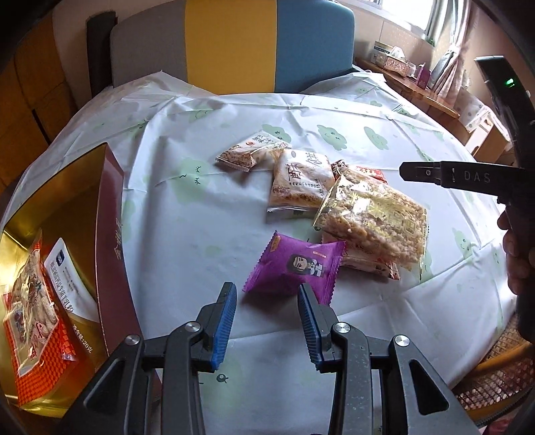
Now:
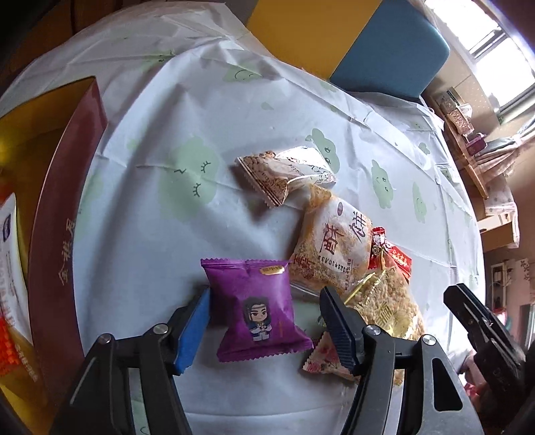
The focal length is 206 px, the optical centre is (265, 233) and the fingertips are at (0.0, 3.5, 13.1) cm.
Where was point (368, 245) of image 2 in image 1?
[328, 167]
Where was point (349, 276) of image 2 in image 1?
[321, 189]
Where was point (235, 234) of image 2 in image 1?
[231, 195]
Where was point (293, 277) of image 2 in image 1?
[278, 202]
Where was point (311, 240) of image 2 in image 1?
[280, 176]
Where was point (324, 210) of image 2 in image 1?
[282, 158]
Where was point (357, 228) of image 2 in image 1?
[313, 160]
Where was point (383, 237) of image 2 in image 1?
[342, 162]
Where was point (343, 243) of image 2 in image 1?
[305, 171]
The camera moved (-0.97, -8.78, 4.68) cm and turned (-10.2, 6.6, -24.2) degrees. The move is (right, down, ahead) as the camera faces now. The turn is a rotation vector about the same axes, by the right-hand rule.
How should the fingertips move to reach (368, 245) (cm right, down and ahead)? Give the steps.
In image 1: (328, 167)
Lens distortion: small
With the camera's turn undone = (328, 167) rotated by (10.2, -6.6, 24.2) degrees = (336, 157)
Shift in y = 157 − 245 = -88 px
Pixels from centre = 157 − 233 = -76 px
Depth = (focal length × move down − pixels from centre × move ahead) / shift = (206 × (-8.78) − (-76) × 4.68) / (-88) = (-1808.68 − (-355.68)) / (-88) = -1453 / (-88) = 16.5 cm
Right of the camera ≈ 9.0 cm
Down from the camera ≈ 1.0 cm
From the fingertips = (right, down, depth) − fingertips = (9.0, 1.0, 16.5) − (0.0, 3.5, 13.1) = (9.0, -2.5, 3.4) cm
Would closing now pinch that exact spot? no
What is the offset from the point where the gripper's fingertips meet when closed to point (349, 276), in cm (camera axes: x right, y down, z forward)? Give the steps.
In image 1: (321, 189)
Lens distortion: small
With the camera's turn undone = (321, 189) rotated by (10.2, -6.6, 24.2) degrees = (320, 175)
Shift in y = 175 − 276 = -101 px
Pixels from centre = 175 − 233 = -58 px
Depth = (focal length × move down − pixels from centre × move ahead) / shift = (206 × (-8.78) − (-58) × 4.68) / (-101) = (-1808.68 − (-271.44)) / (-101) = -1537.24 / (-101) = 15.2 cm
Right of the camera ≈ 6.7 cm
Down from the camera ≈ 3.4 cm
From the fingertips = (right, down, depth) − fingertips = (6.7, 3.4, 15.2) − (0.0, 3.5, 13.1) = (6.7, -0.1, 2.1) cm
Would closing now pinch that exact spot? no
